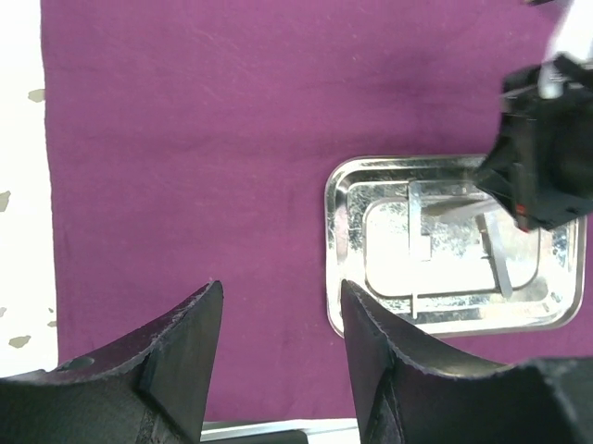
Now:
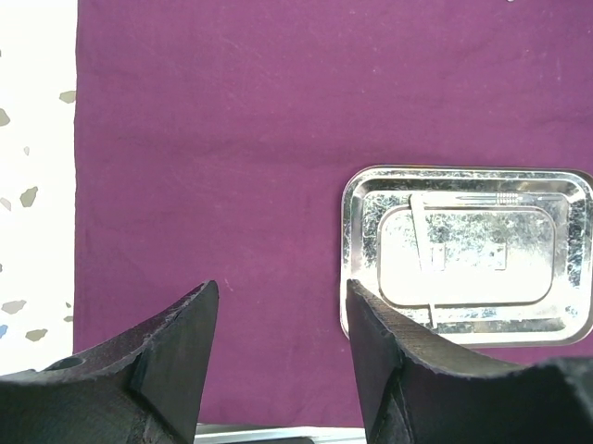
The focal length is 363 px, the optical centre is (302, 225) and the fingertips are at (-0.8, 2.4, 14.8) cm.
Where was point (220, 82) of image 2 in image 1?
[195, 76]
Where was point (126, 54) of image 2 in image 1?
[95, 49]
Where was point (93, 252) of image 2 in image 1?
[73, 257]
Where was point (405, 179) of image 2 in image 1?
[389, 170]
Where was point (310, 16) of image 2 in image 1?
[286, 3]
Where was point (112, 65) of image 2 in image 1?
[81, 61]
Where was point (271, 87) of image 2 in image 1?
[248, 79]
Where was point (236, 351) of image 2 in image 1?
[225, 348]
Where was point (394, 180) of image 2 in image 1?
[378, 170]
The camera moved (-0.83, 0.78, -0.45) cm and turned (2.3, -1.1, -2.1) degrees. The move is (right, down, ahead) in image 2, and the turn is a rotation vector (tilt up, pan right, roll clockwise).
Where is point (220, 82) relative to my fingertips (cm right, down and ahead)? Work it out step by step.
In image 1: (195, 76)
Lens distortion: small
With the camera's turn undone = (195, 76) rotated by (-2.3, 1.1, 2.1) degrees = (209, 90)
Shift in x = 209 - 220 = -11 px
Pixels from centre = 209 - 302 = -93 px
Depth = (focal length × move right - pixels from centre × move ahead) / shift = (363 × (-0.83) - (-93) × (-0.45)) / (-11) = (-301.29 - 41.85) / (-11) = -343.14 / (-11) = 31.2 cm
Right of the camera ≈ -7.2 cm
Down from the camera ≈ -12.4 cm
From the fingertips = (right, down, depth) - fingertips = (-7.2, -12.4, 31.2) - (-0.8, 2.4, 14.8) = (-6.4, -14.8, 16.4) cm
Between the fingers? no
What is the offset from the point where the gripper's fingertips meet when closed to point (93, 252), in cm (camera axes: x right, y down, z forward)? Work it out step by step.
In image 1: (73, 257)
Lens distortion: small
With the camera's turn undone = (73, 257) rotated by (-2.3, 1.1, 2.1) degrees = (80, 263)
Shift in x = 80 - 93 = -13 px
Pixels from centre = 80 - 302 = -222 px
Depth = (focal length × move right - pixels from centre × move ahead) / shift = (363 × (-0.83) - (-222) × (-0.45)) / (-13) = (-301.29 - 99.9) / (-13) = -401.19 / (-13) = 30.9 cm
Right of the camera ≈ -18.1 cm
Down from the camera ≈ 2.4 cm
From the fingertips = (right, down, depth) - fingertips = (-18.1, 2.4, 30.9) - (-0.8, 2.4, 14.8) = (-17.3, 0.0, 16.1) cm
Between the fingers? no
